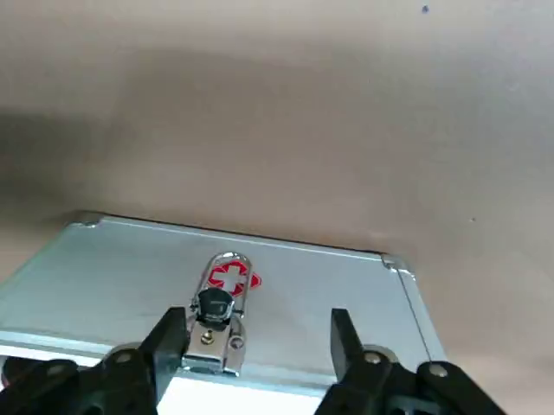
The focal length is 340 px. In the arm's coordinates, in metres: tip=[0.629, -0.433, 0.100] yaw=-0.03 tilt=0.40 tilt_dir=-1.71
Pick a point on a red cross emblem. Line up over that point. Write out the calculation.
Red cross emblem: at (228, 276)
Spot straight below the gripper: (275, 214)
Offset right in the picture ≈ -0.024 m
Offset up in the picture ≈ -0.009 m
Picture right, in the arm's axes = (cos(yaw), sin(yaw)) = (cos(-0.03), sin(-0.03)) = (1.000, -0.030)
Picture up, in the arm's axes = (-sin(yaw), cos(yaw)) = (0.030, 1.000)
Move = offset right × picture right + offset up × picture up = -0.024 × (1.000, -0.030) + (-0.009) × (0.030, 1.000) = (-0.024, -0.008) m
Target = tip + move = (0.629, -0.433) + (-0.024, -0.008) = (0.605, -0.441) m
Distance to move = √((-0.024)² + (-0.008)²) = 0.025 m
Lined up already (within 0.02 m)? 0.025 ≥ 0.02, so no
